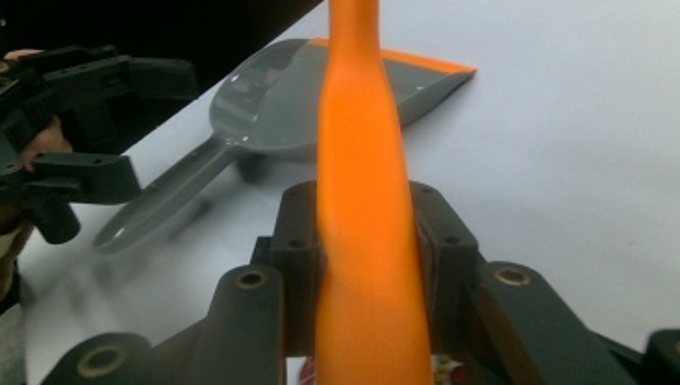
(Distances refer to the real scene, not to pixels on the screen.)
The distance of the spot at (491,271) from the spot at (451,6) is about 0.326 m.
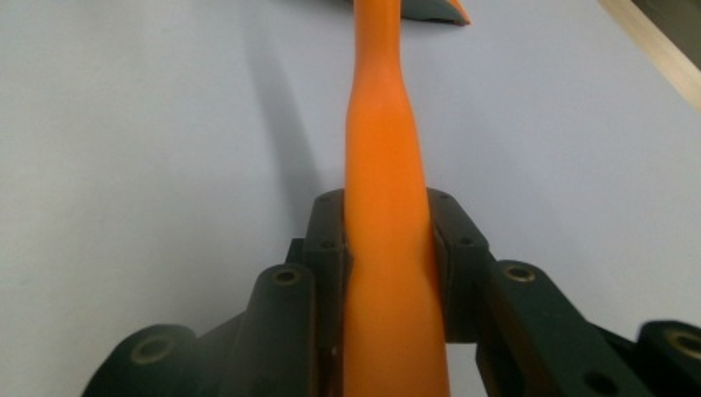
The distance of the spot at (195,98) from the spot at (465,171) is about 0.146 m.
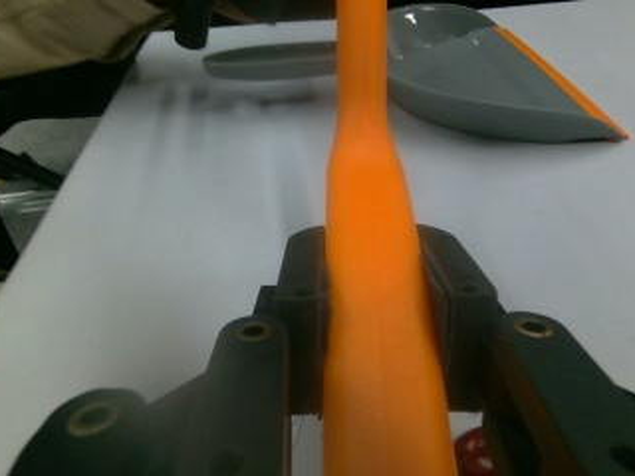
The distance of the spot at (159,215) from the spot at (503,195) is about 0.185 m.
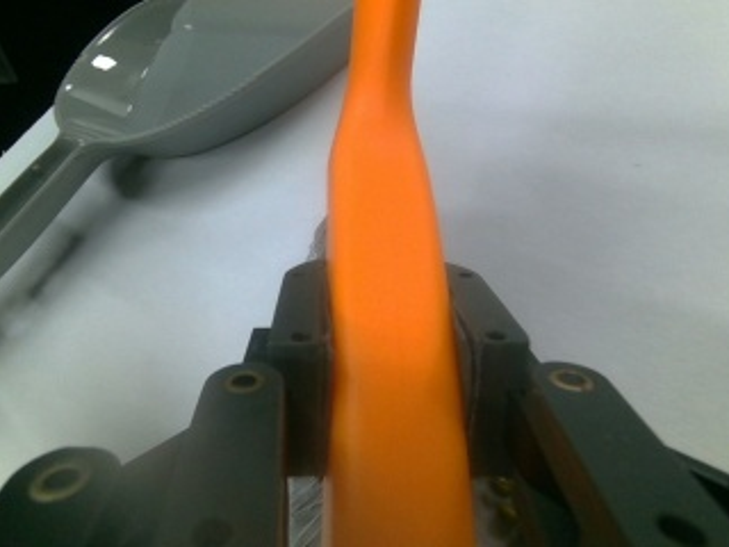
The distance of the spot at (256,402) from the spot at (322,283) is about 0.035 m.
